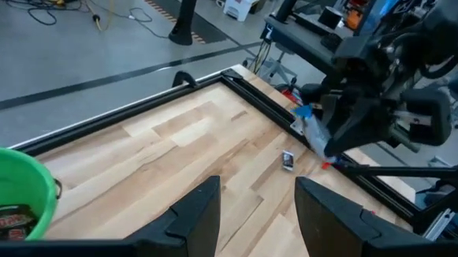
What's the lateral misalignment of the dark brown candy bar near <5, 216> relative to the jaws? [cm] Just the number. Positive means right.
-32.0

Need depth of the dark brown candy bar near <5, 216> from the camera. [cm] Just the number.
33.9

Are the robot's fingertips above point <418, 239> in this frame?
yes

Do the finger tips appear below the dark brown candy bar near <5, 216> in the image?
no

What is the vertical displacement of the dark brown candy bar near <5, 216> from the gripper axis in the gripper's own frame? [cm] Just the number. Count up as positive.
-15.4

